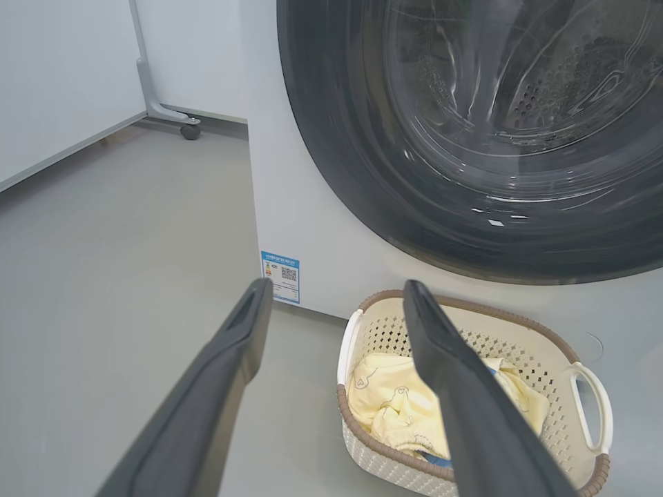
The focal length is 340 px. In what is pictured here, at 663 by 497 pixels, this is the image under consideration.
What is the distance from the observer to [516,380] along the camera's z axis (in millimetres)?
463

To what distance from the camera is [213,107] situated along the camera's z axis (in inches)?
42.42

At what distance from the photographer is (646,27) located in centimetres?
27.4

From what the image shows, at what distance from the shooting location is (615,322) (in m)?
0.426

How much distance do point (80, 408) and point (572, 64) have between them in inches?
28.41

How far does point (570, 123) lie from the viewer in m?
0.343

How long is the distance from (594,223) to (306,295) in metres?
0.396

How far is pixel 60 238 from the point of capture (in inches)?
28.51

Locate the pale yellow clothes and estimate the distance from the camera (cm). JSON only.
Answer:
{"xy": [386, 401], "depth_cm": 44.2}

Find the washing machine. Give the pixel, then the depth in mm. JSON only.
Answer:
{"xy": [309, 208], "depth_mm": 447}

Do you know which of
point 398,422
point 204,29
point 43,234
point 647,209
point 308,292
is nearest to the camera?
point 647,209

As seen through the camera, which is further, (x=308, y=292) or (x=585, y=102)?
(x=308, y=292)

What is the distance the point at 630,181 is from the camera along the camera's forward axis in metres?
0.303

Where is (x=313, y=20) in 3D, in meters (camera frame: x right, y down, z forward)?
(-0.016, -0.198, 0.287)

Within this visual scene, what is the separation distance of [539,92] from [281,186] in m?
0.306

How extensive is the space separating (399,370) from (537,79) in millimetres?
369

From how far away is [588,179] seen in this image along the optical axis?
13.24 inches

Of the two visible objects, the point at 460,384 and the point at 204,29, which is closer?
the point at 460,384

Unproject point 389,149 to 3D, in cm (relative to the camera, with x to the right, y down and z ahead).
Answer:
(6.2, -10.4, 35.5)

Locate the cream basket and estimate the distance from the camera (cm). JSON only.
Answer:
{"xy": [380, 330], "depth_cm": 48.8}
